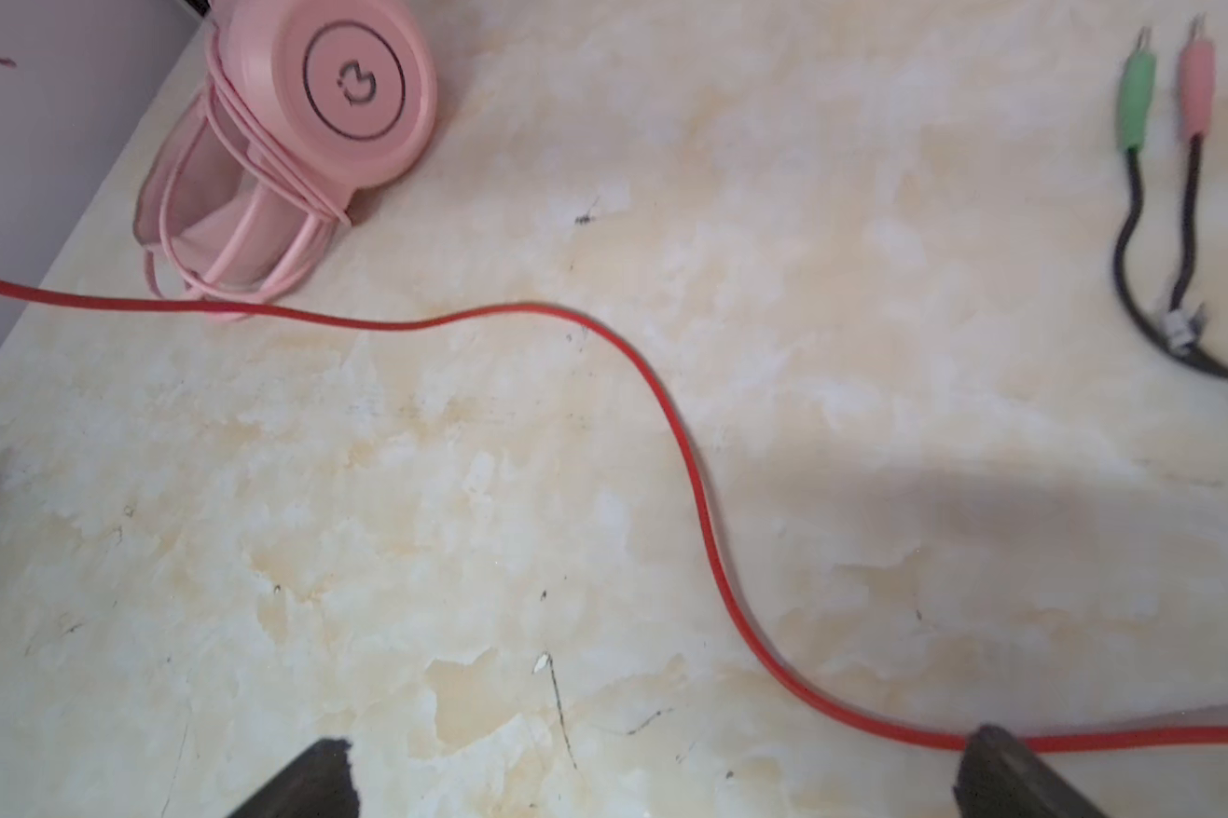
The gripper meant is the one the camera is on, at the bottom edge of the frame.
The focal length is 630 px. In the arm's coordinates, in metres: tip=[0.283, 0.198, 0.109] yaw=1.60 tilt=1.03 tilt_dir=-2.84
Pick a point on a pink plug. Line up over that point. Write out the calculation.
Pink plug: at (1200, 49)
Spot straight below the gripper: (794, 767)
Gap right in the image ≈ 0.156 m
Gap up in the image ≈ 0.188 m
Image right, in the arm's axes = (cos(yaw), sin(yaw)) = (cos(1.60), sin(1.60)) = (-0.029, 1.000)
Image up, in the arm's axes = (-sin(yaw), cos(yaw)) = (-1.000, -0.029)
Move = gap right × image right + gap up × image up = 0.156 × (-0.029, 1.000) + 0.188 × (-1.000, -0.029) = (-0.193, 0.151) m
Target = tip + move = (0.283, 0.198) + (-0.193, 0.151) = (0.090, 0.349) m
Distance to move = √((-0.193)² + 0.151²) = 0.245 m
Lined up before moving (within 0.02 m)? 0.245 ≥ 0.02, so no
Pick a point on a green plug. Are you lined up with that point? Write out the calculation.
Green plug: at (1138, 73)
Spot straight below the gripper: (794, 767)
Gap right in the image ≈ 0.138 m
Gap up in the image ≈ 0.186 m
Image right, in the arm's axes = (cos(yaw), sin(yaw)) = (cos(1.60), sin(1.60)) = (-0.029, 1.000)
Image up, in the arm's axes = (-sin(yaw), cos(yaw)) = (-1.000, -0.029)
Move = gap right × image right + gap up × image up = 0.138 × (-0.029, 1.000) + 0.186 × (-1.000, -0.029) = (-0.190, 0.133) m
Target = tip + move = (0.283, 0.198) + (-0.190, 0.133) = (0.093, 0.331) m
Distance to move = √((-0.190)² + 0.133²) = 0.232 m
Lined up (within 0.02 m)? 0.232 ≥ 0.02, so no
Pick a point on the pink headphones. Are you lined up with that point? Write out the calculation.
Pink headphones: at (305, 123)
Spot straight below the gripper: (794, 767)
Gap right in the image ≈ -0.195 m
Gap up in the image ≈ 0.266 m
Image right, in the arm's axes = (cos(yaw), sin(yaw)) = (cos(1.60), sin(1.60)) = (-0.029, 1.000)
Image up, in the arm's axes = (-sin(yaw), cos(yaw)) = (-1.000, -0.029)
Move = gap right × image right + gap up × image up = -0.195 × (-0.029, 1.000) + 0.266 × (-1.000, -0.029) = (-0.260, -0.203) m
Target = tip + move = (0.283, 0.198) + (-0.260, -0.203) = (0.023, -0.005) m
Distance to move = √((-0.260)² + (-0.203)²) = 0.330 m
Lined up (within 0.02 m)? 0.330 ≥ 0.02, so no
